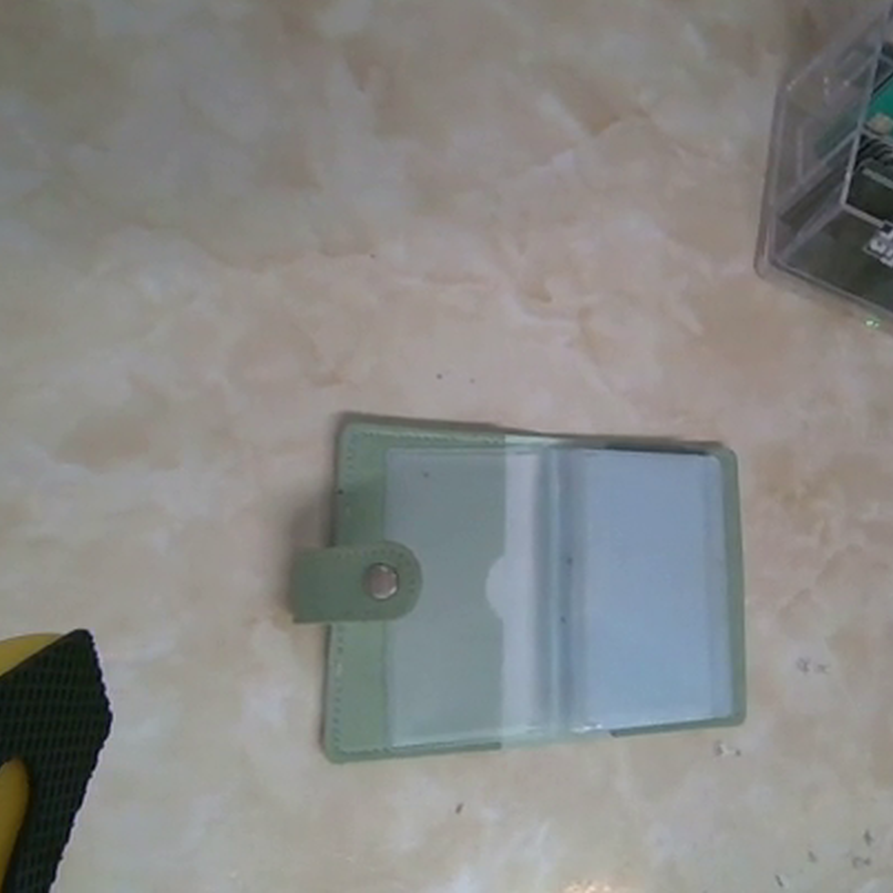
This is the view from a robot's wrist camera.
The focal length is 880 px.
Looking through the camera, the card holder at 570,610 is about 30.3 centimetres away.
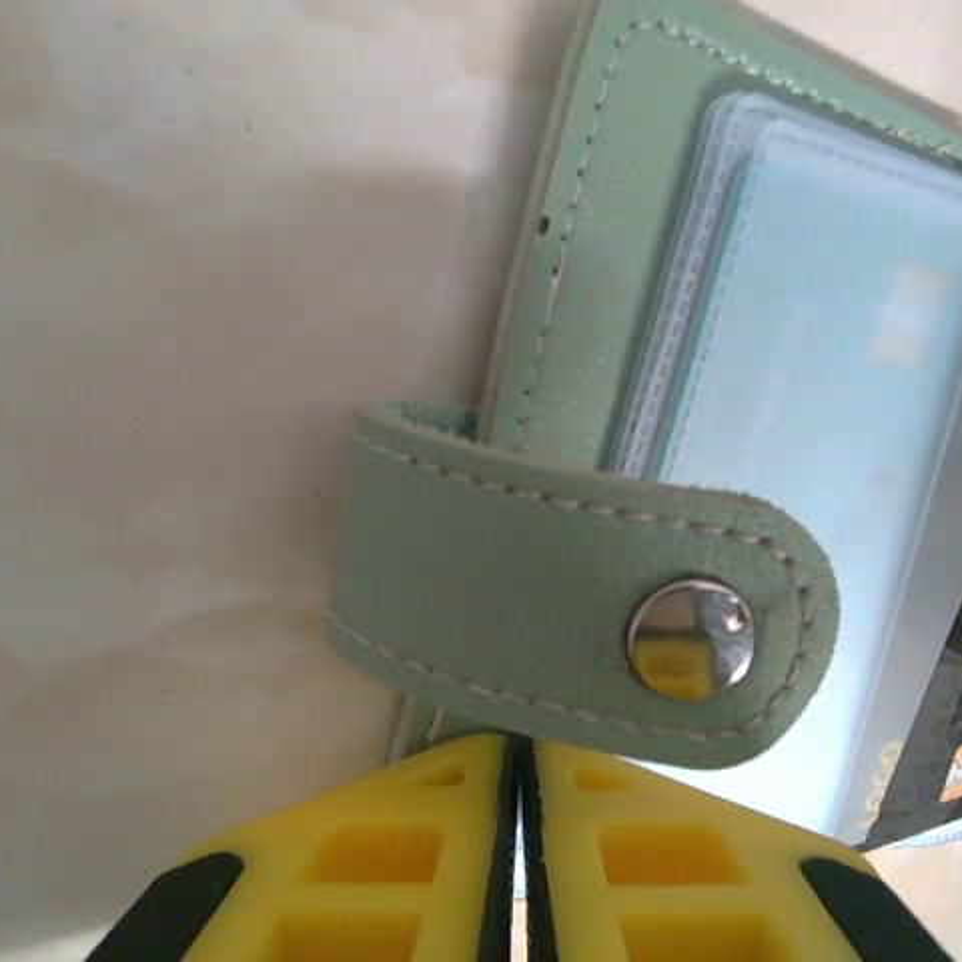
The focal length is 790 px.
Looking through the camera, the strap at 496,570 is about 6.2 centimetres away.
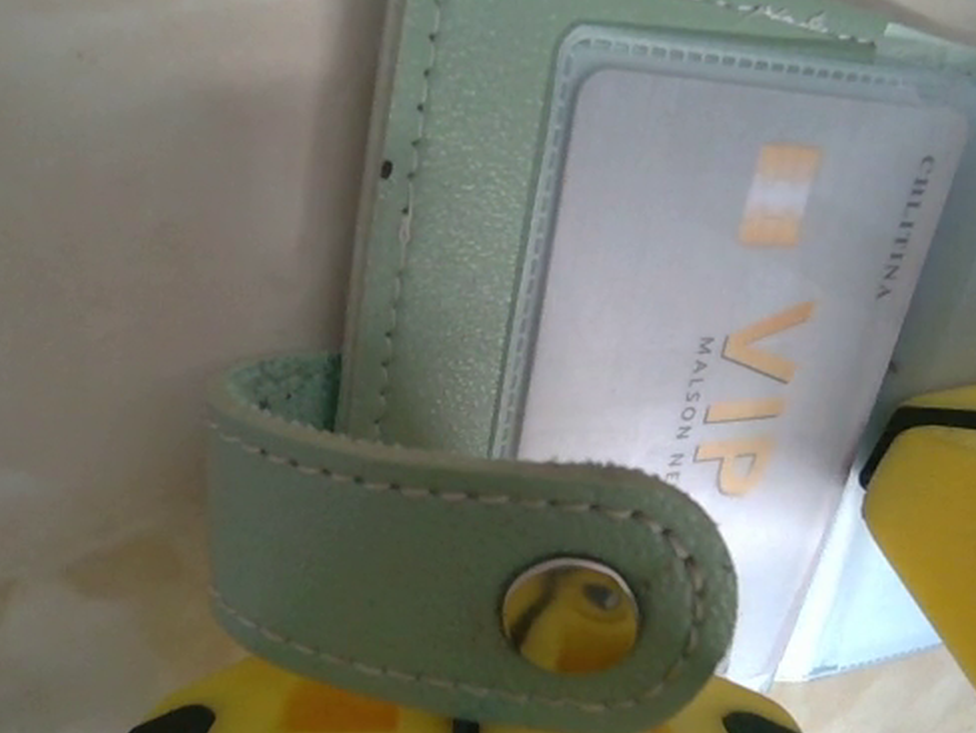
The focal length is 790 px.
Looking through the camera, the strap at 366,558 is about 5.6 centimetres away.
